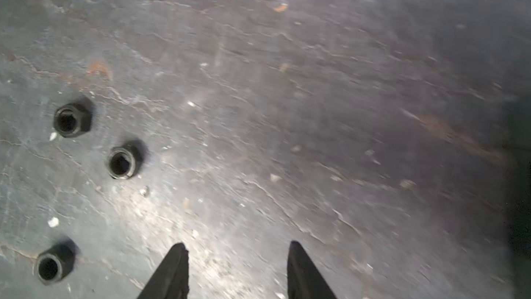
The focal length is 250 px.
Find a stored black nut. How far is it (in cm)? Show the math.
Location: (56, 261)
Opposite edges: (48, 250), (64, 277)
Size in pixels = sqrt((64 - 48)^2 + (277 - 250)^2) = 31 px
Physical size ≈ 2.1 cm
Depth = focal length * physical size / size in pixels = 250 * 2.1 / 31 = 16.9 cm
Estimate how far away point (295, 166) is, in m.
0.17
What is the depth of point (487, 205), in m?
0.16
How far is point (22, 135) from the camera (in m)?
0.19
